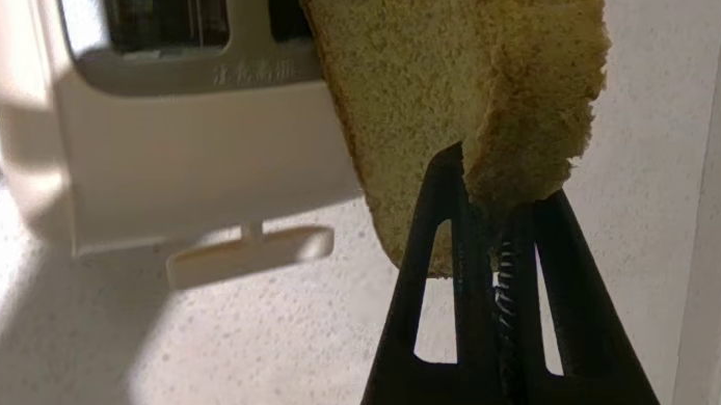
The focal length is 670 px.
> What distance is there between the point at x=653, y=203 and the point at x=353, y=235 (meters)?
0.281 m.
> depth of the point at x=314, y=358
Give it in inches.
16.4 in.
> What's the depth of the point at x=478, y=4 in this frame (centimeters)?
8.9 cm.
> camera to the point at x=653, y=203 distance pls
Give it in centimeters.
53.7 cm.
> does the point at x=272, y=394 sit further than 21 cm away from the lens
Yes.
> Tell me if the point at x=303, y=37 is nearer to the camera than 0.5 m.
Yes.
